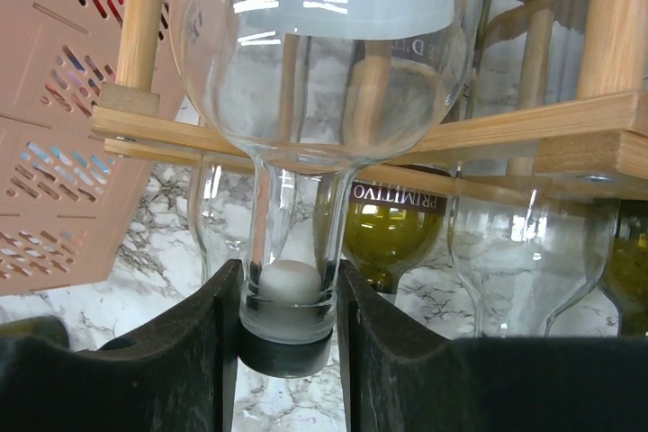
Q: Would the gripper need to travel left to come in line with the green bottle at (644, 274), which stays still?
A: No
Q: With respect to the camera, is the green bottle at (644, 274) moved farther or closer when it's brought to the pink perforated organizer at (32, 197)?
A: Farther
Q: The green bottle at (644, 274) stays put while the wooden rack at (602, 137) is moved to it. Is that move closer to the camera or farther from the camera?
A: Farther
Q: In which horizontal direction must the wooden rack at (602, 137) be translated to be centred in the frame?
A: Left
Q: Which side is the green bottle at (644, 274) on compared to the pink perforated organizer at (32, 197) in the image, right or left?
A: Right
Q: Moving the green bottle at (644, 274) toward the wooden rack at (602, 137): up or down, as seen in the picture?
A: Up
